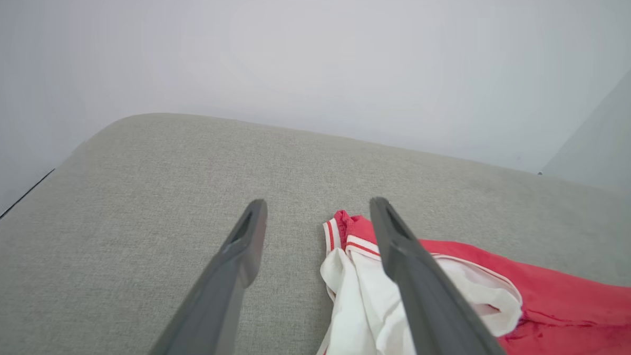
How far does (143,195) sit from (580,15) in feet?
2.751

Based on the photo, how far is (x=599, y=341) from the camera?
0.225 meters

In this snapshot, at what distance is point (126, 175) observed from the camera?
29.7cm

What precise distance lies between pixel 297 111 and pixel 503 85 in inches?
19.07

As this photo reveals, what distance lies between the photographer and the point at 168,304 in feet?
0.657

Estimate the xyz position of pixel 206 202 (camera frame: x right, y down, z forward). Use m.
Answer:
(-0.116, 0.027, 0.281)

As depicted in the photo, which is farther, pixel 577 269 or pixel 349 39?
pixel 349 39

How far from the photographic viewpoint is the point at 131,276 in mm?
211

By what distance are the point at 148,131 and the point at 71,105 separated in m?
0.387

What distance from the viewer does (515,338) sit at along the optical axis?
8.55 inches

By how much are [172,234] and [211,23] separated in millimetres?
423

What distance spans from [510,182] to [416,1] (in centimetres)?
36.4

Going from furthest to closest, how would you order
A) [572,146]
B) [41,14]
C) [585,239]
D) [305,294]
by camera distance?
[572,146], [41,14], [585,239], [305,294]

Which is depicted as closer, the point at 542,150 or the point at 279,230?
the point at 279,230

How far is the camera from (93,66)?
52.4 centimetres

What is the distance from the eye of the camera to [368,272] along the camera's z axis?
0.676 ft

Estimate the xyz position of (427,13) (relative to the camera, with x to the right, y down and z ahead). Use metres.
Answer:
(0.217, -0.316, 0.479)

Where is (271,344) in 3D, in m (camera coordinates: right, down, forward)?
(-0.032, 0.122, 0.194)

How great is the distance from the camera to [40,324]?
175 millimetres

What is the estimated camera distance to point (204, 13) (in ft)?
1.540

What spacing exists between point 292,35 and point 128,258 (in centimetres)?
45.9

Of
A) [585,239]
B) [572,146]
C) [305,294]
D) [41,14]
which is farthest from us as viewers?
[572,146]

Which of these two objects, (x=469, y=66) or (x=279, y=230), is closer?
(x=279, y=230)
